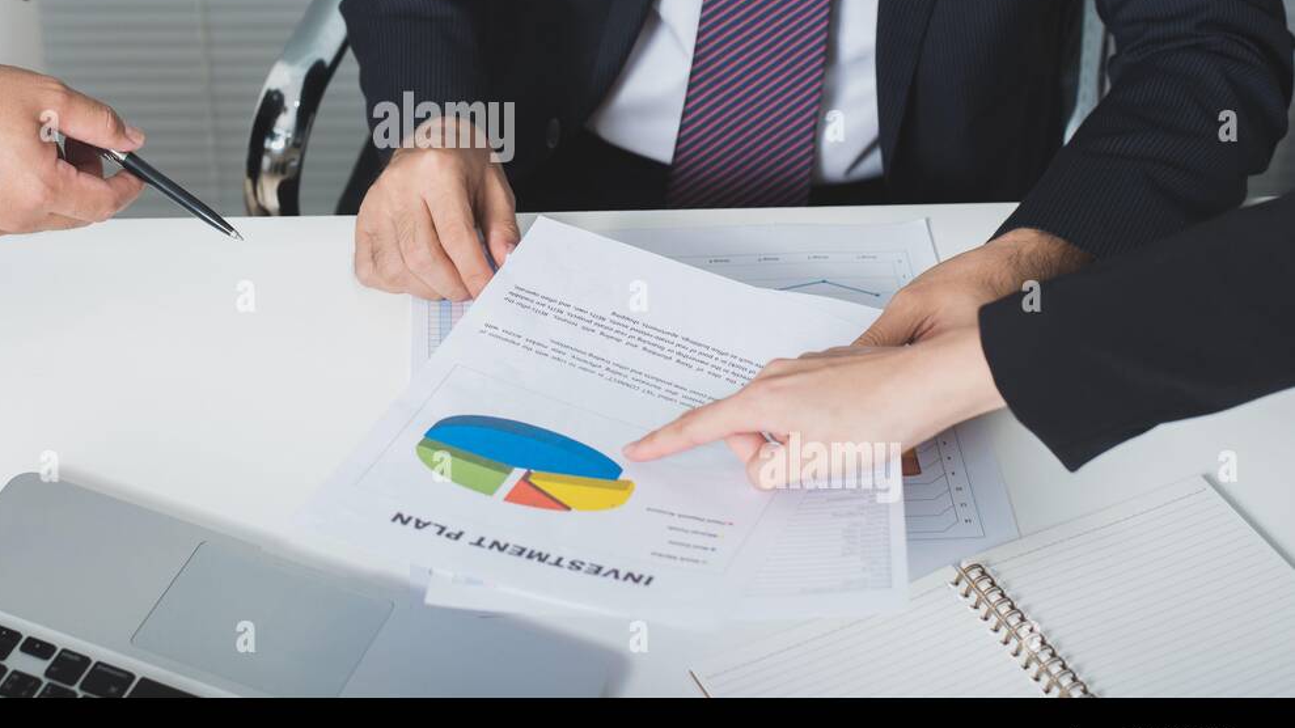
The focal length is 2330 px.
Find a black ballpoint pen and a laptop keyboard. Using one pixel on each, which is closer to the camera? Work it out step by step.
Black ballpoint pen: pixel (170, 190), depth ≈ 106.4 cm
Laptop keyboard: pixel (17, 660), depth ≈ 88.1 cm
Compare the depths: 88.1 < 106.4
Closer to the camera: laptop keyboard
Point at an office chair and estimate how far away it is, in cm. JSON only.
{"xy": [331, 42], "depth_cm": 133.3}
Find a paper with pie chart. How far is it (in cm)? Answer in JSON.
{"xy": [568, 428], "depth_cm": 96.0}
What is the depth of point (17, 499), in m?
0.961
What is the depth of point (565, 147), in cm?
140.6
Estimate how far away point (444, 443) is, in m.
0.954
